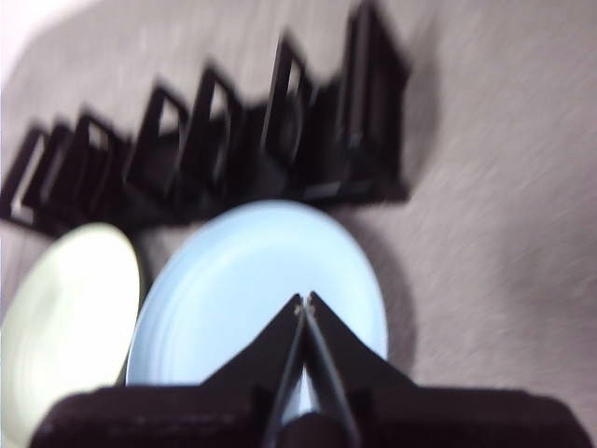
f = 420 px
Tell me how far into the scene the blue plate near 260,288 sits, measured from the camera. [m] Roughly is fine. Digits only.
Answer:
0.31
Tell me how far into the scene the surface at 439,225 sits, measured from the camera. [m] Roughly is fine. Digits only.
Answer:
0.27
Tell me how far into the scene the surface at 379,22 sits, measured from the camera. [m] Roughly is fine. Digits only.
Answer:
0.28
Tell me how far into the scene the surface at 506,252 sits, measured from the camera. [m] Roughly is fine. Digits only.
Answer:
0.24
Tell me how far into the scene the surface at 234,376 sits, measured from the camera. [m] Roughly is fine. Digits only.
Answer:
0.08
